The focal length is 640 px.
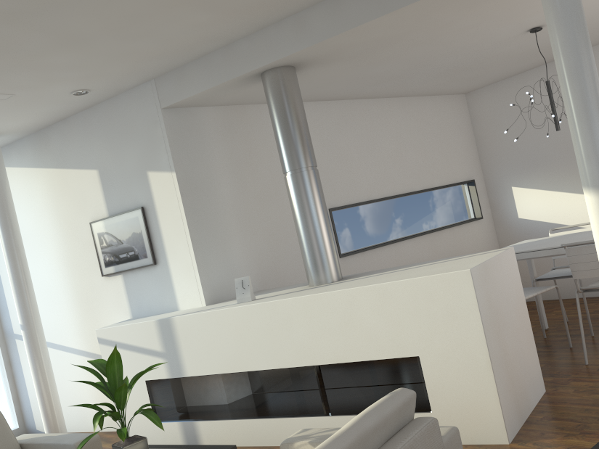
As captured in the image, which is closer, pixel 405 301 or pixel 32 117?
pixel 405 301

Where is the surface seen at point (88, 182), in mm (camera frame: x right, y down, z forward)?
(-1557, -311, 4840)

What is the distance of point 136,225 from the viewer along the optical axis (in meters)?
4.59

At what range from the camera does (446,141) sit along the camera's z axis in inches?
246

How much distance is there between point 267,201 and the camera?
479 centimetres

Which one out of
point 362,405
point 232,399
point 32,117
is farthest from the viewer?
point 32,117

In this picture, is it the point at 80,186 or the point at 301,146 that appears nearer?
the point at 301,146

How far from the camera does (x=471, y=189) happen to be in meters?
6.46

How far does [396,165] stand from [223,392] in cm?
273

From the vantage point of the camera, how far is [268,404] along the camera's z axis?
3763 millimetres

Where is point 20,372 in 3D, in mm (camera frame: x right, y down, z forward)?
(-2396, 1276, 5616)

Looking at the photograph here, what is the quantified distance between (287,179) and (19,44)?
162 centimetres

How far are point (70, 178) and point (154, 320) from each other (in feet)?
4.84

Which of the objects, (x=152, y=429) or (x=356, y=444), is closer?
(x=356, y=444)

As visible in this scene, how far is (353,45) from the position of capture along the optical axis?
150 inches

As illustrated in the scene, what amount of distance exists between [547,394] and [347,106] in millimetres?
2929

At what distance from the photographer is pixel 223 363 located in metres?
3.89

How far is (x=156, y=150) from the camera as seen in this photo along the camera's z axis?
4.42m

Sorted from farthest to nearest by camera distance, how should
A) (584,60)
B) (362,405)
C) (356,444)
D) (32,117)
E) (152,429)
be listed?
(32,117) → (152,429) → (362,405) → (584,60) → (356,444)

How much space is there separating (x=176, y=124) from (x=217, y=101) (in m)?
0.33

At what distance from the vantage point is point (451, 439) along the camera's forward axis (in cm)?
232

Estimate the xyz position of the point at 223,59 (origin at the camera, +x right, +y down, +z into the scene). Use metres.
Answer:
(-0.46, -1.02, 4.01)

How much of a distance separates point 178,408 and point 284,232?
1.48 m
